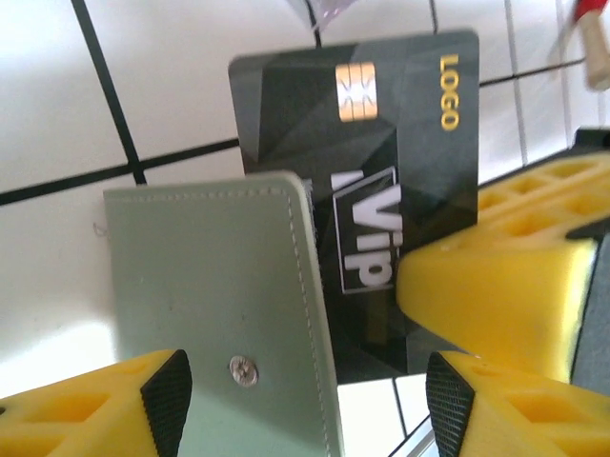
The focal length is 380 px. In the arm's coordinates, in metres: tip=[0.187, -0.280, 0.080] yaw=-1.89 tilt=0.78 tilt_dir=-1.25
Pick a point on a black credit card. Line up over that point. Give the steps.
Black credit card: pixel (382, 162)
Going straight down, the gripper lands at: (308, 367)
Gap right in the image ≈ 0.009 m
Gap up in the image ≈ 0.049 m
Image right, in the arm's axes = (cos(yaw), sin(yaw)) = (cos(-1.89), sin(-1.89)) = (-0.314, -0.949)
Image up, in the arm's axes = (-sin(yaw), cos(yaw)) = (0.949, -0.314)
Move = gap right · image right + gap up · image up = 0.009 · (-0.314, -0.949) + 0.049 · (0.949, -0.314) = (0.044, -0.024) m
New position = tip + move = (0.187, -0.280) + (0.044, -0.024) = (0.231, -0.304) m
Length of the move = √(0.044² + (-0.024)²) = 0.050 m
Lined up before moving (within 0.02 m)? 0.050 ≥ 0.02, so no
